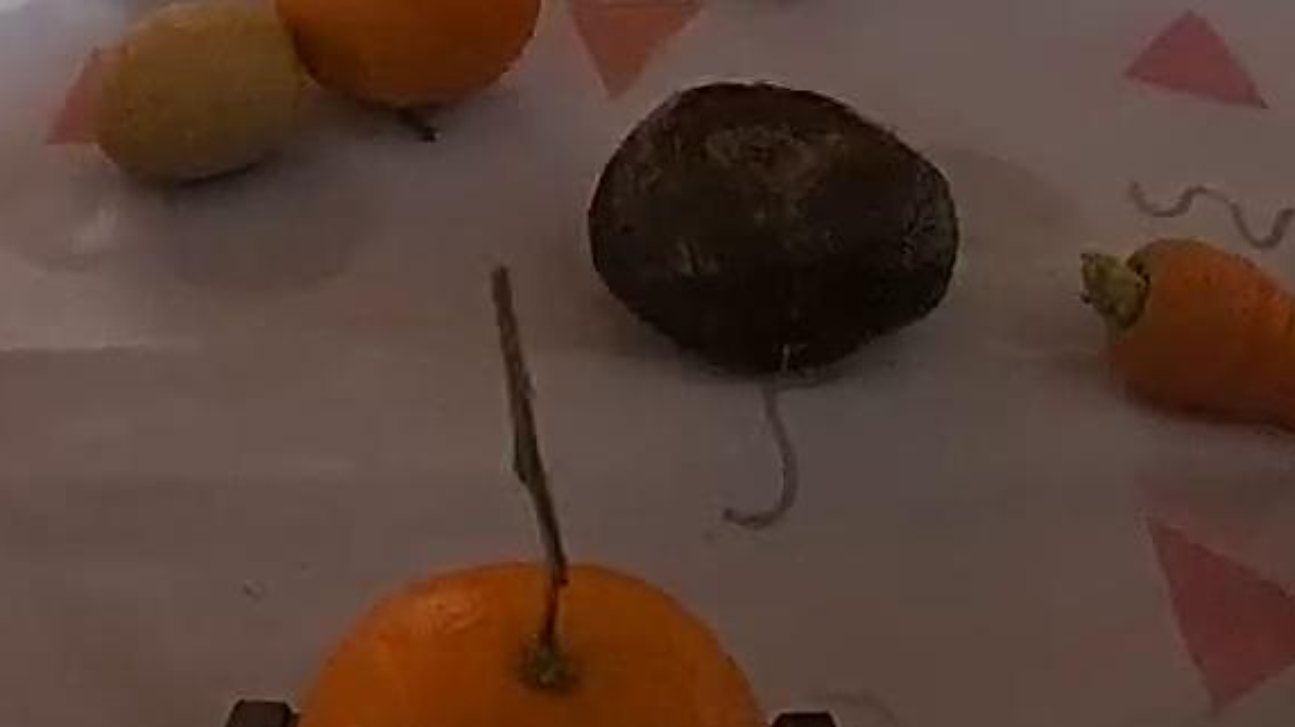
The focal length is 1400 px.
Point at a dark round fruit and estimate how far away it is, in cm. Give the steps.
Position in the image: (757, 220)
Opposite edges: (623, 141), (918, 318)
Apparent size = √((918 - 623)² + (318 - 141)²) = 344 px
Real size ≈ 4.1 cm
Distance from the camera = focal length · real size / apparent size = 1400 · 4.1 / 344 = 16.7 cm
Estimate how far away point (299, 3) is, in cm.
18.8
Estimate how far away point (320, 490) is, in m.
0.149
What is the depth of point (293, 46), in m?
0.186
